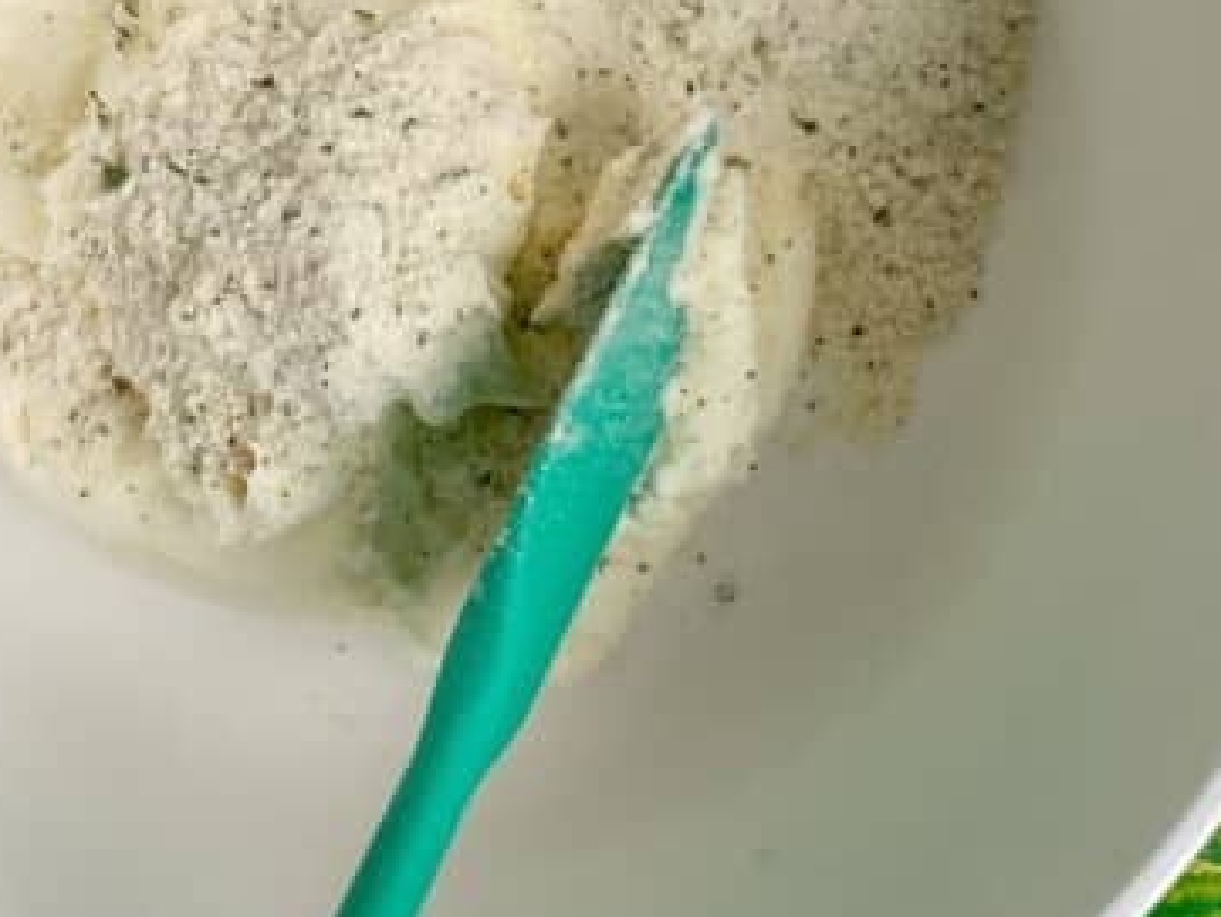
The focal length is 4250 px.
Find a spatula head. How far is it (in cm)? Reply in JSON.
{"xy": [573, 482], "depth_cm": 46.1}
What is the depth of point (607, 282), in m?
0.478
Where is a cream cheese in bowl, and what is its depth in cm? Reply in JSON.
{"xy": [441, 99], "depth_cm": 47.8}
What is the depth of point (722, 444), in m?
0.493
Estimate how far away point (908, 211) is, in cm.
49.5
